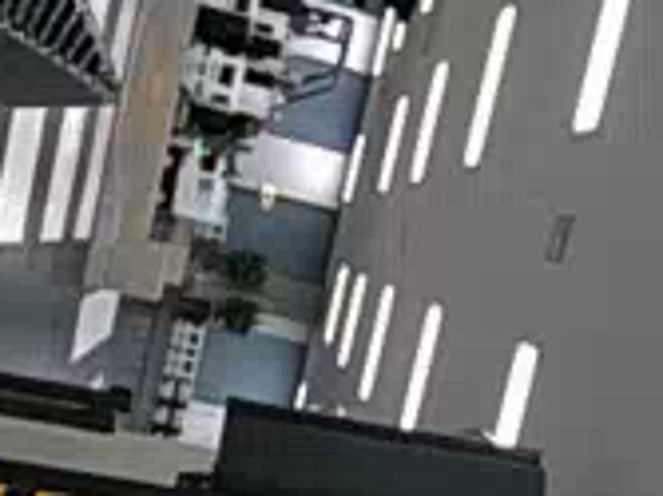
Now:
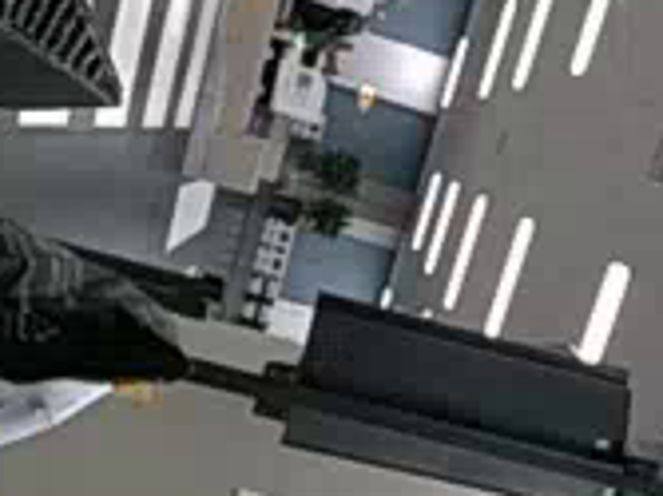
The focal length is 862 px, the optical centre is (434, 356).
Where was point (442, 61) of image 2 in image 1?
[341, 157]
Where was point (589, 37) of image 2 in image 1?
[479, 130]
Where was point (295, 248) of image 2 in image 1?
[206, 348]
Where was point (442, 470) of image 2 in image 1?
out of view
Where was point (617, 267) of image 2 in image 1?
[525, 349]
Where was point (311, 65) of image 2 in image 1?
[211, 169]
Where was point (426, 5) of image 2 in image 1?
[322, 105]
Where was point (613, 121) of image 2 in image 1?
[508, 207]
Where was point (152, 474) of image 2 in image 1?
out of view
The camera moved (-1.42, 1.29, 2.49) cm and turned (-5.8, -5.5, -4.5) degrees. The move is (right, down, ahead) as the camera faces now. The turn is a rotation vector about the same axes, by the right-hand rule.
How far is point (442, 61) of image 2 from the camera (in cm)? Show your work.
In image 1: (341, 157)
Lens distortion: small
With the camera's turn undone = (341, 157) rotated by (5.8, 5.5, 4.5) degrees = (442, 60)
Parallax in y = 60 - 61 = -1 px, too small to triangulate
Depth by eye ≈ 1052.4 cm
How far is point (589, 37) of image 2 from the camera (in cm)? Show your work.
In image 1: (479, 130)
Lens distortion: small
With the camera's turn undone = (479, 130) rotated by (5.8, 5.5, 4.5) degrees = (587, 39)
Parallax in x = 587 - 589 = -2 px, too small to triangulate
Depth by eye ≈ 604.9 cm
